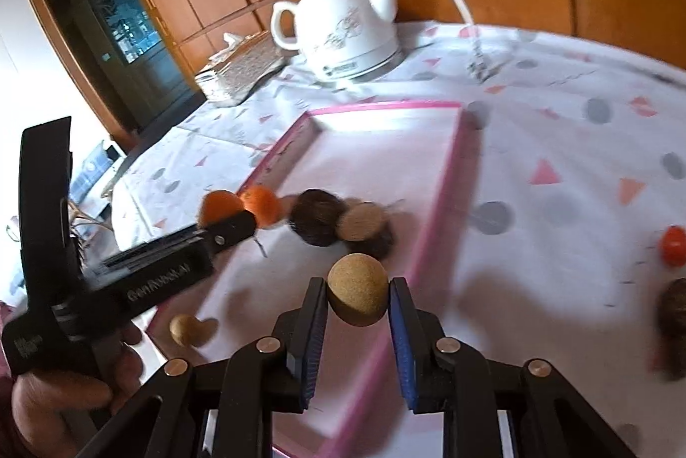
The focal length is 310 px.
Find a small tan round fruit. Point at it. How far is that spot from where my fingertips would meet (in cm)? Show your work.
Where the fingertips would meet: at (359, 288), depth ~ 12.9 cm
Small tan round fruit: at (357, 289), depth ~ 11.0 cm
Forward = object depth - fingertip depth = 11.0 - 12.9 = -1.9 cm
Right of the fingertips ~ -0.1 cm
Down from the fingertips ~ -0.5 cm
Distance = sqrt(forward**2 + right**2 + down**2) = sqrt((-1.9)**2 + (-0.1)**2 + (-0.5)**2) = 2.0 cm
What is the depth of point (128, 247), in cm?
37.0
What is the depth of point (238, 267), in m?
0.25
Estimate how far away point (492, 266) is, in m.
0.18
